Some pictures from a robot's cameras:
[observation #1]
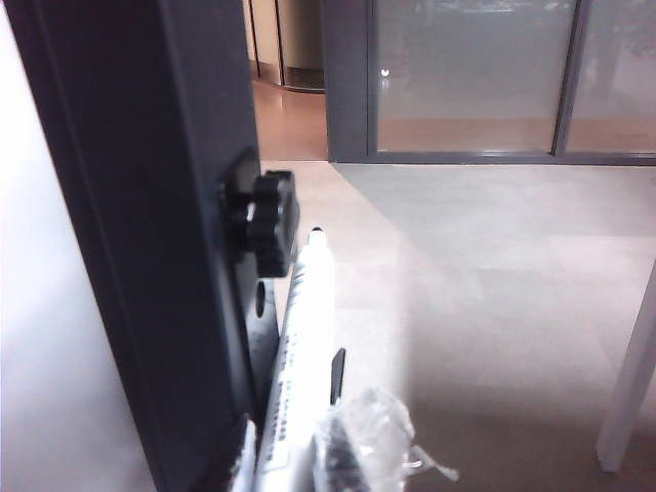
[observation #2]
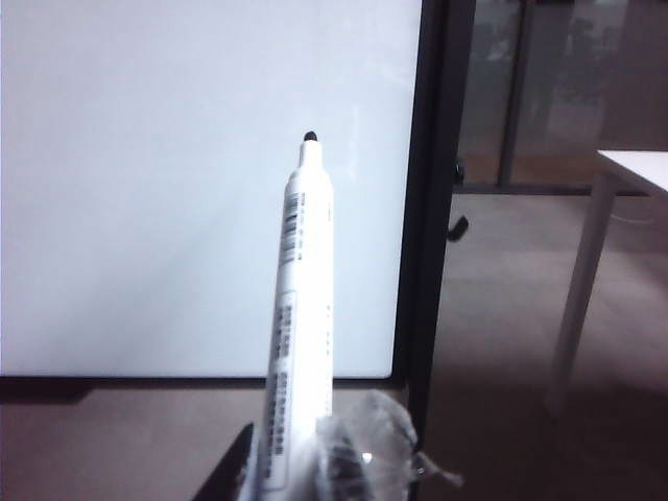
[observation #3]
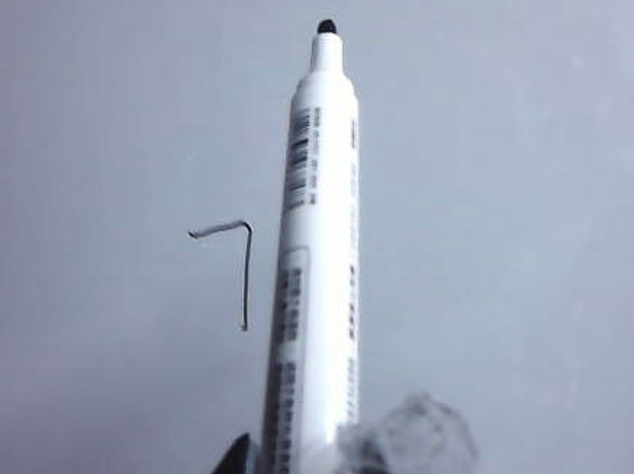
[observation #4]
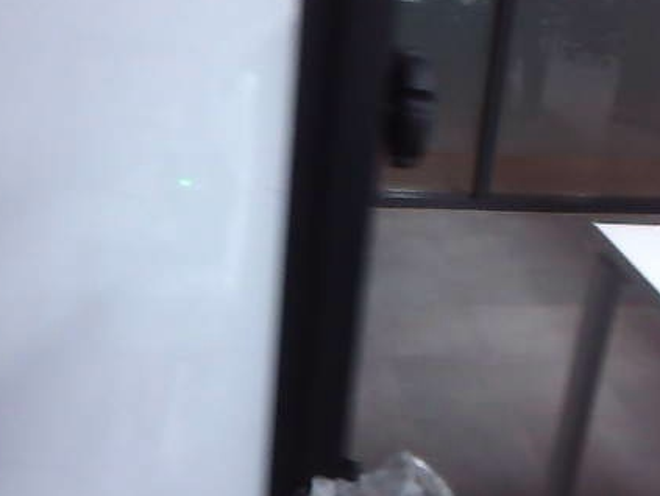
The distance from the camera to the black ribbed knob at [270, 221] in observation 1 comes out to 0.1 metres.
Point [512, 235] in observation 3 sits 0.4 metres from the camera.
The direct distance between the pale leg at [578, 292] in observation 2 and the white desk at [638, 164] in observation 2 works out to 0.3 metres.
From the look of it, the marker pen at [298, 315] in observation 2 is 0.1 metres from the camera.
